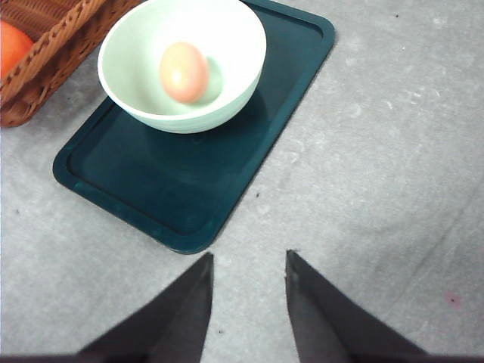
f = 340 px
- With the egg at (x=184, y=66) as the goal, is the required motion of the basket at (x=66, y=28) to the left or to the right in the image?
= right
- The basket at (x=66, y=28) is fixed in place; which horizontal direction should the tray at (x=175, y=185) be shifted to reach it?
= left
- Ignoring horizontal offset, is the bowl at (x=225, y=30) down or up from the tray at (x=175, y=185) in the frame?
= up
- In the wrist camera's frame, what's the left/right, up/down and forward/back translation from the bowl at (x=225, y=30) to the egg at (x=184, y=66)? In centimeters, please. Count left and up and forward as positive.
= (3.4, -3.9, -2.1)
